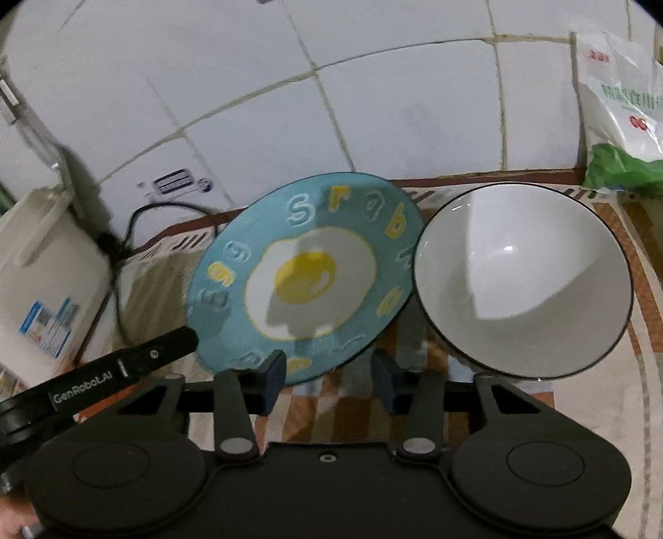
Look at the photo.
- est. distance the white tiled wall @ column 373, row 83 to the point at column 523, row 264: 0.183 m
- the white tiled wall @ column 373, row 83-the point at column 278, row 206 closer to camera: the white tiled wall @ column 373, row 83
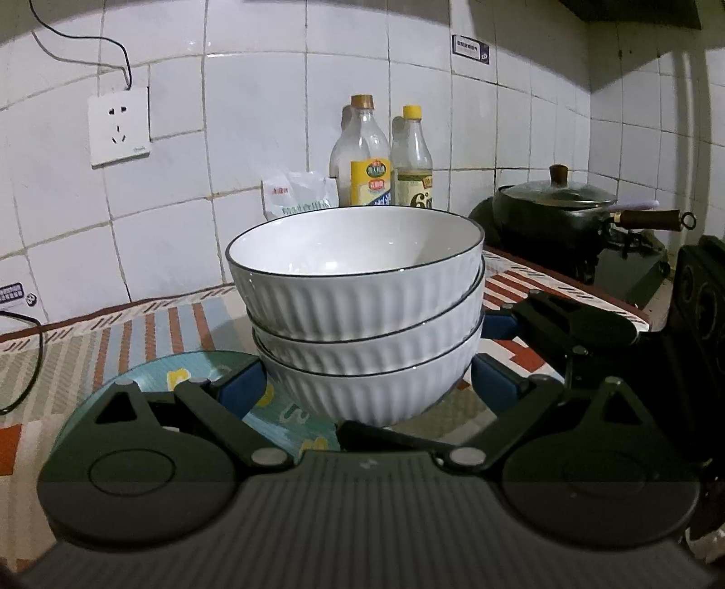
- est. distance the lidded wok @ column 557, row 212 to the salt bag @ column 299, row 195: 0.431 m
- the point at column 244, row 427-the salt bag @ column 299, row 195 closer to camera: the point at column 244, row 427
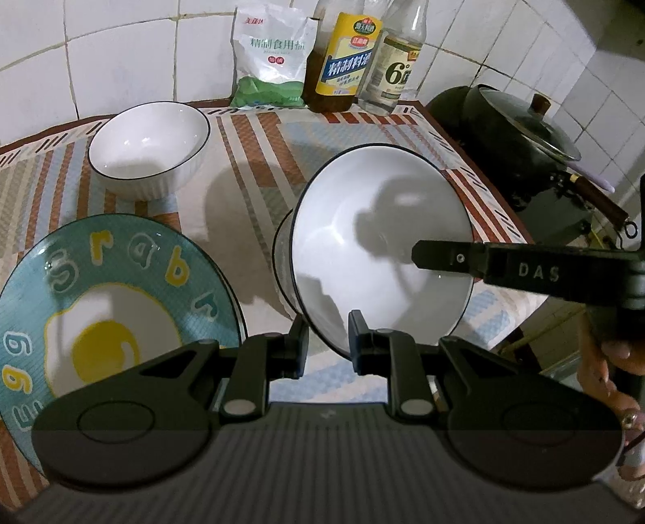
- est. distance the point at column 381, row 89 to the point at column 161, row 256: 0.402 m
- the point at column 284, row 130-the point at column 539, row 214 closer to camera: the point at column 284, row 130
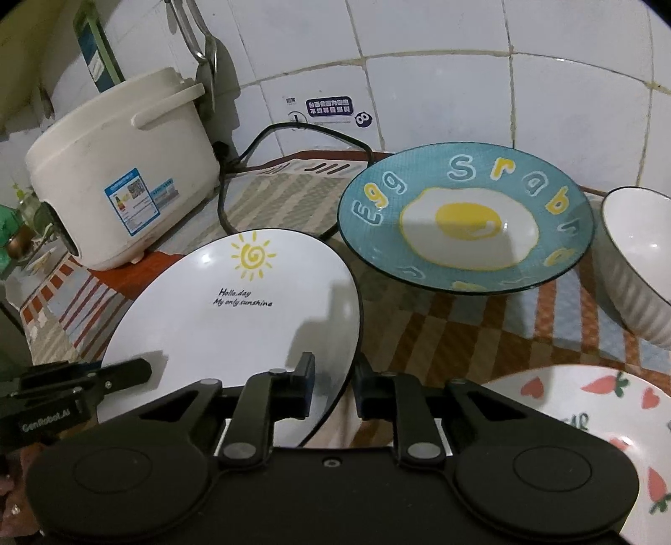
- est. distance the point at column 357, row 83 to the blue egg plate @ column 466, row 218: 0.198 m
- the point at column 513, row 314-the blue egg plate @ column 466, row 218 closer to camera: the point at column 513, row 314
